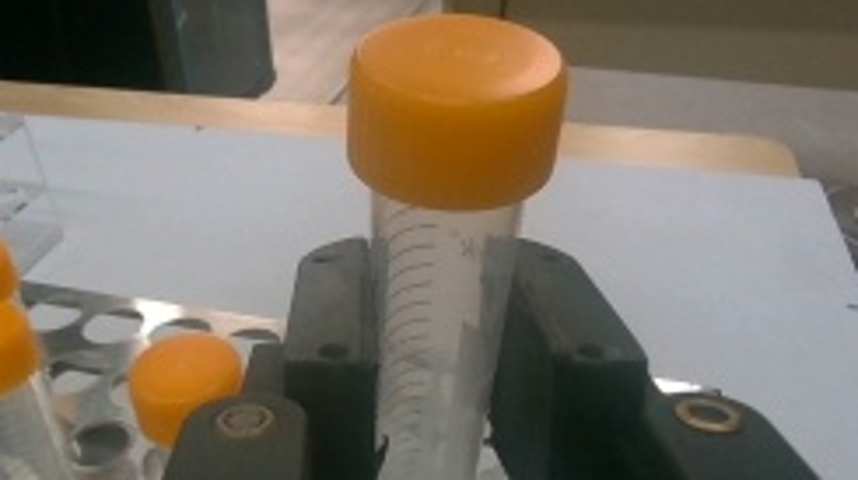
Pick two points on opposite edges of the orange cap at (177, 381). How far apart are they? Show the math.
Physical size ≈ 2.1 cm
Edge pixels: (138, 414), (227, 340)
Apparent size = sqrt((227 - 138)^2 + (414 - 340)^2) = 116 px
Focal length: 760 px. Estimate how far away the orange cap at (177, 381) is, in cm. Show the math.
Depth = focal length * physical size / apparent size = 760 * 2.1 / 116 = 13.8 cm
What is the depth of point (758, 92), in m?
2.217
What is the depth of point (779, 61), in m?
1.414
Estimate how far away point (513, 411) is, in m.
0.091
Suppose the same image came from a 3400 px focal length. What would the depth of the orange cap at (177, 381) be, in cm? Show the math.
Depth = focal length * physical size / apparent size = 3400 * 2.1 / 116 = 61.6 cm
